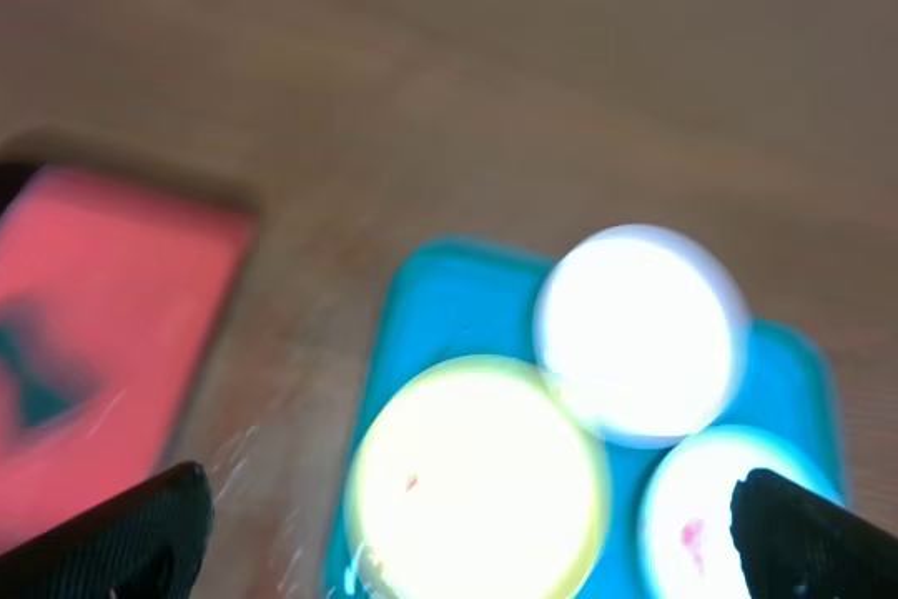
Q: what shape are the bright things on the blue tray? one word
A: round
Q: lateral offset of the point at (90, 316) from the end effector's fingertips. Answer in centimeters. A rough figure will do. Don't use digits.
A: twenty-eight centimetres to the left
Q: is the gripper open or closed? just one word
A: open
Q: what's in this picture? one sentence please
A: a blurry view of a brown wooden-looking surface with a blue tray holding three bright round objects, a red rectangular object on the left, and two dark gripper fingers at the bottom corners.
